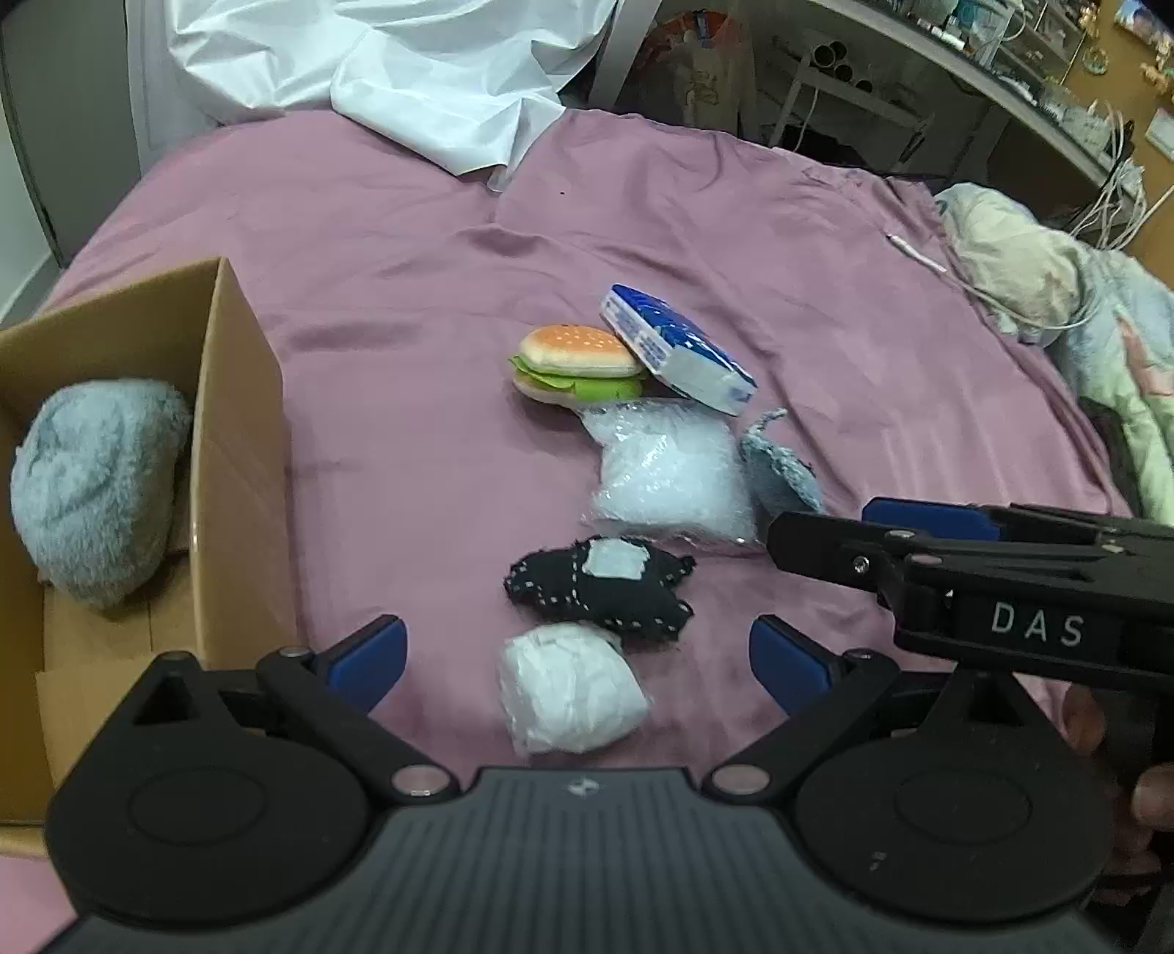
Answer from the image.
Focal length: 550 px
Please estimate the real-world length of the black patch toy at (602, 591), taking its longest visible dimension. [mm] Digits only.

65

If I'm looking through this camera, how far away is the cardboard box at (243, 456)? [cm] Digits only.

15.5

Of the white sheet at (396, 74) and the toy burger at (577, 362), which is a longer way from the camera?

white sheet

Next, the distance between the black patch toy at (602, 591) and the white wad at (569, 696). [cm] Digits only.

3.9

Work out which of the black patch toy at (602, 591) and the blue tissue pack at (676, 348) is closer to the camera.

black patch toy

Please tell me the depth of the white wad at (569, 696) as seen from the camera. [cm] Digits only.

15.8

